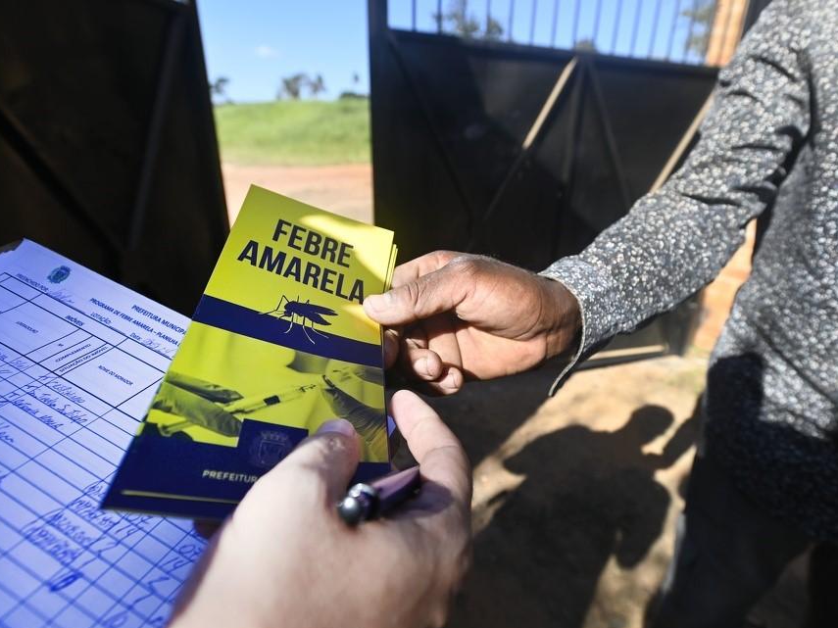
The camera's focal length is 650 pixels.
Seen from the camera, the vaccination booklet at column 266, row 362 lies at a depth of 14.3 inches.
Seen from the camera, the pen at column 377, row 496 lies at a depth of 11.5 inches.
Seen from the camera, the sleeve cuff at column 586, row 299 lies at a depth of 21.2 inches.
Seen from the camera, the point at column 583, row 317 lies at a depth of 21.0 inches.
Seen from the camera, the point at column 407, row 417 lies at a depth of 15.4 inches.
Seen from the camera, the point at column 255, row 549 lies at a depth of 10.7 inches.
